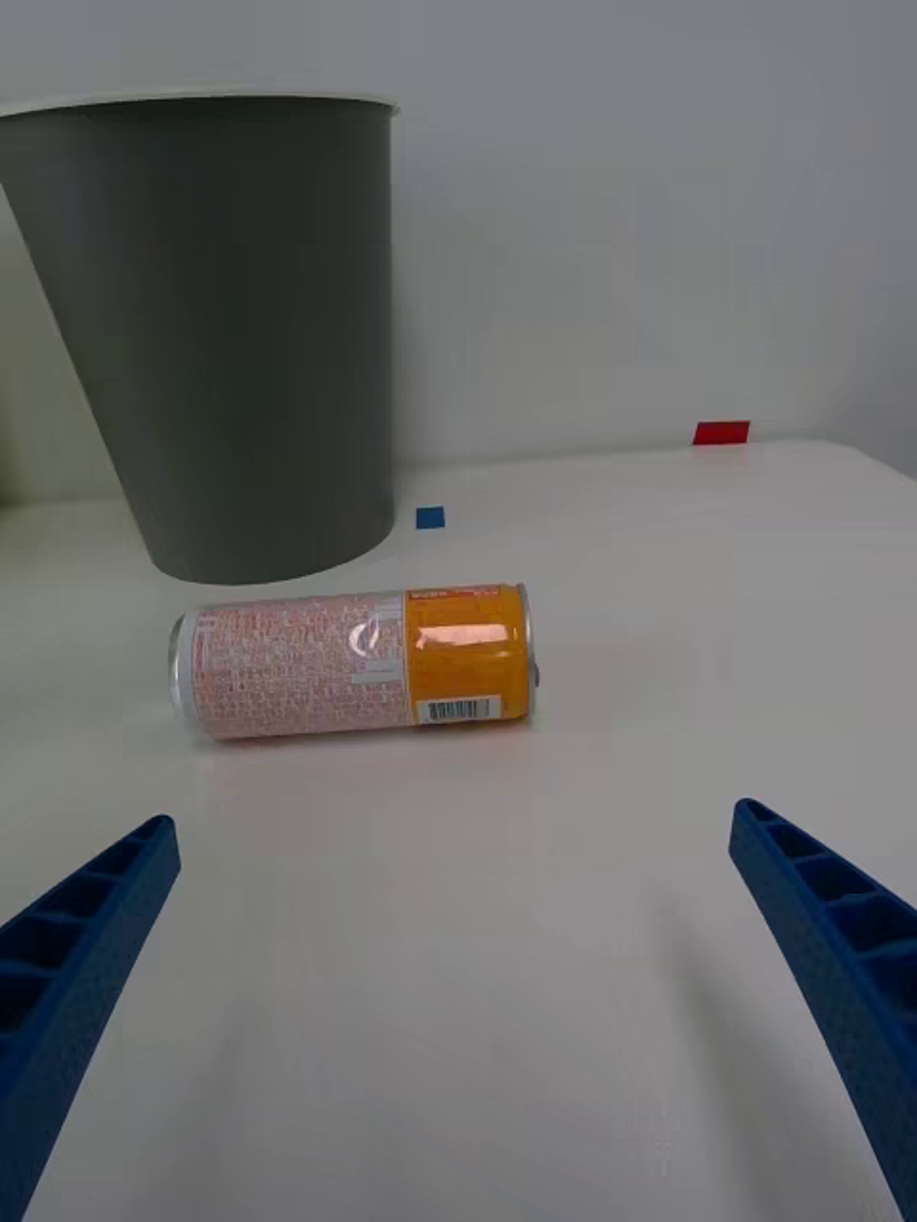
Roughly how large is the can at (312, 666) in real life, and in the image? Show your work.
Real size ≈ 13.1 cm
Opposite edges: (172, 677), (532, 651)
Size in the image = sqrt((532 - 172)^2 + (677 - 651)^2) = 361 px
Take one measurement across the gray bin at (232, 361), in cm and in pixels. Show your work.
Real size ≈ 23.4 cm
Opposite edges: (196, 98), (198, 581)
Size in the image = sqrt((198 - 196)^2 + (581 - 98)^2) = 483 px
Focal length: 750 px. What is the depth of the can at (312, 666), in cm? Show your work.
Distance from the camera = focal length * real size / size in the image = 750 * 13.1 / 361 = 27.2 cm
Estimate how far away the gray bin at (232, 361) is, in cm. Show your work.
Distance from the camera = focal length * real size / size in the image = 750 * 23.4 / 483 = 36.3 cm
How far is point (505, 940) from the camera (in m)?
0.211
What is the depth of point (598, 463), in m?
0.579
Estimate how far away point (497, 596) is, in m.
0.283
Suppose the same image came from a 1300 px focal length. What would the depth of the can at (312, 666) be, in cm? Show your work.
Distance from the camera = focal length * real size / size in the image = 1300 * 13.1 / 361 = 47.2 cm
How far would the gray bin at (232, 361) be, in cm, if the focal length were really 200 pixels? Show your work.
Distance from the camera = focal length * real size / size in the image = 200 * 23.4 / 483 = 9.7 cm
